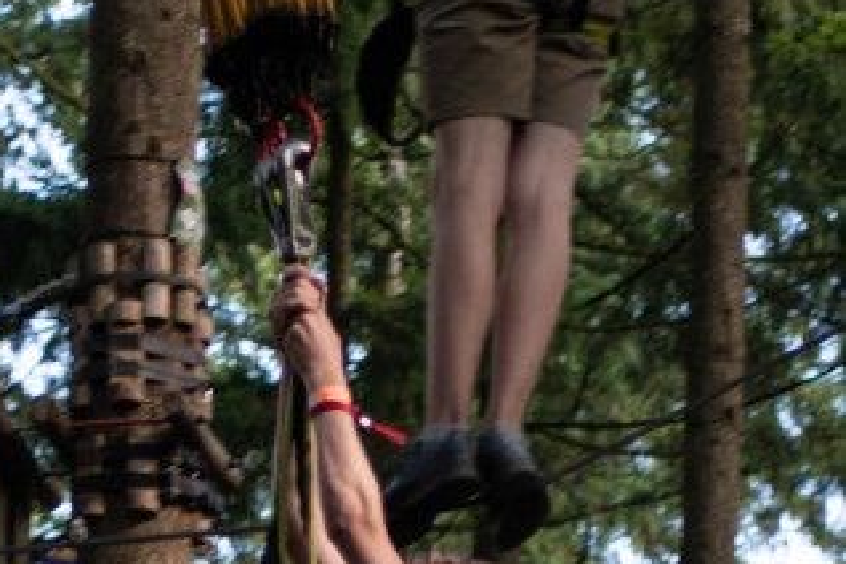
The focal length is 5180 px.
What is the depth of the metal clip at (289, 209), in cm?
955.7
